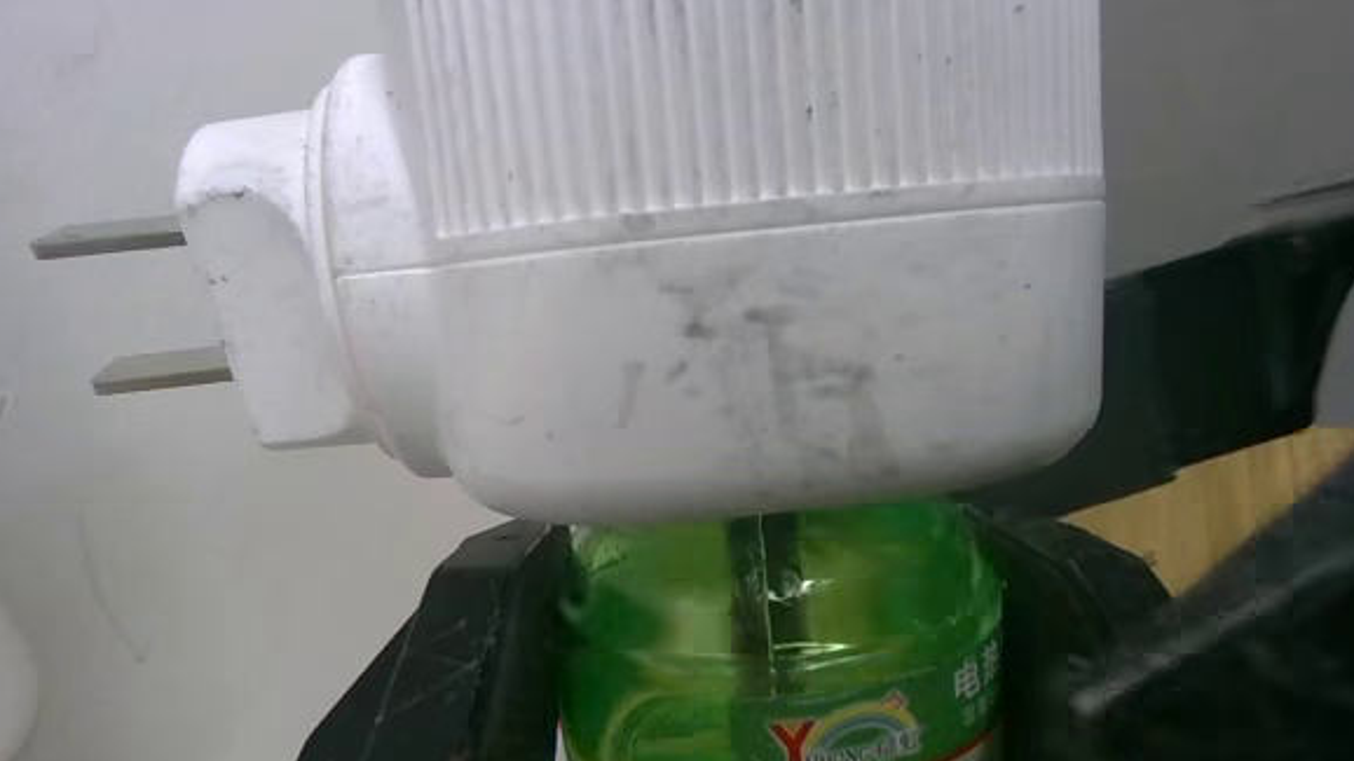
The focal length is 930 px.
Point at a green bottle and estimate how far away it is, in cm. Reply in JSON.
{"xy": [778, 687], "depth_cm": 6.9}
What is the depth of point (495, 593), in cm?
7.1
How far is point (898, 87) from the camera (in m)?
0.05
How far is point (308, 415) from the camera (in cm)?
7.1
